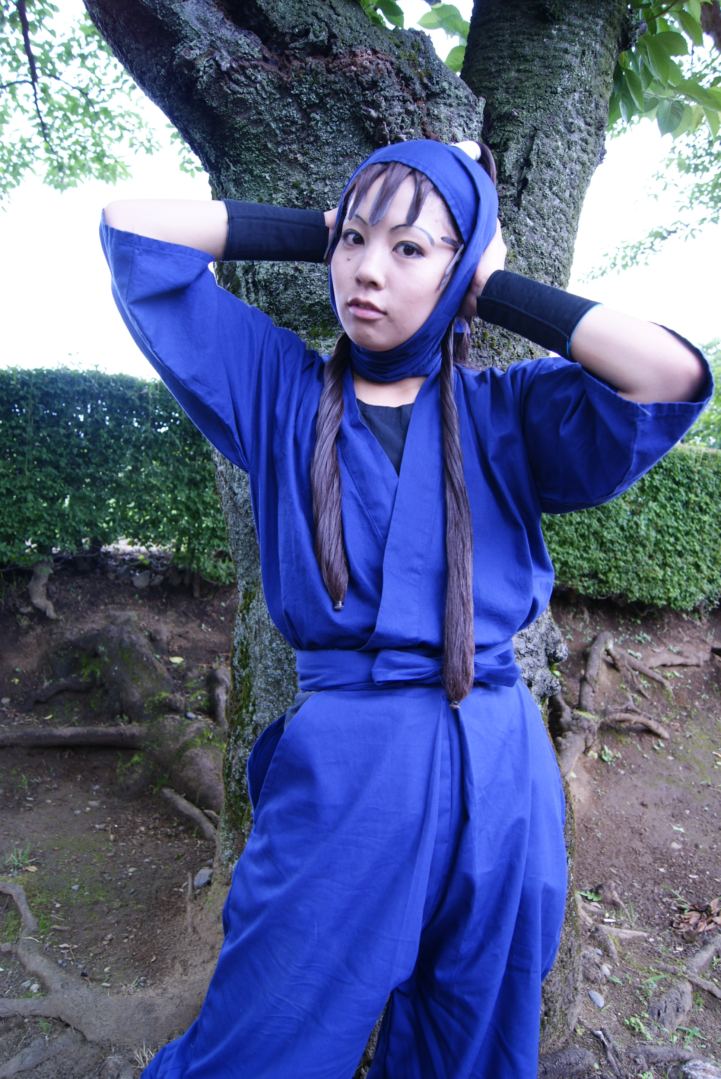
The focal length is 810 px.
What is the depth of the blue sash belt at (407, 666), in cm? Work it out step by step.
Opposite edges: (297, 671), (515, 663)
Actual size ≈ 26.5 cm
Size in the image = √((515 − 297)² + (671 − 663)²) = 218 px
Distance = focal length × actual size ÷ size in the image = 810 × 26.5 ÷ 218 = 98.5 cm
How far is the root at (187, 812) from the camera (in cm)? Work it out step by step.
Opposite edges: (158, 789), (216, 840)
Actual size ≈ 22.2 cm
Size in the image = √((216 − 158)² + (840 − 789)²) = 77 px
Distance = focal length × actual size ÷ size in the image = 810 × 22.2 ÷ 77 = 233.5 cm
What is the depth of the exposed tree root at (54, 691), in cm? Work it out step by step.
Opposite edges: (23, 704), (93, 681)
Actual size ≈ 29.3 cm
Size in the image = √((93 − 23)² + (704 − 681)²) = 74 px
Distance = focal length × actual size ÷ size in the image = 810 × 29.3 ÷ 74 = 320.7 cm
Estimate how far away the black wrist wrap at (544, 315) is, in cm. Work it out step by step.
Opposite edges: (484, 286), (575, 328)
Actual size ≈ 11.1 cm
Size in the image = √((575 − 484)² + (328 − 286)²) = 100 px
Distance = focal length × actual size ÷ size in the image = 810 × 11.1 ÷ 100 = 89.9 cm
